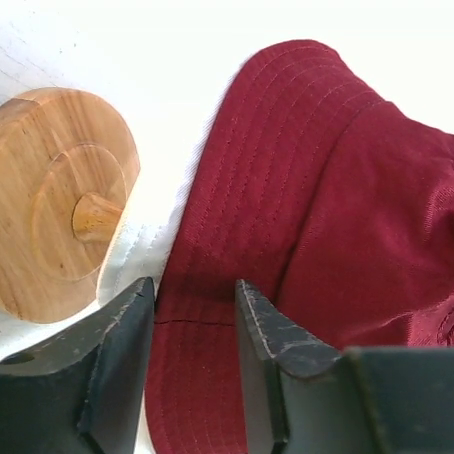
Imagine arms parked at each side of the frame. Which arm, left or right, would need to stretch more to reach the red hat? left
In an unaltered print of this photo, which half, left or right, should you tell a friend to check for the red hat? right
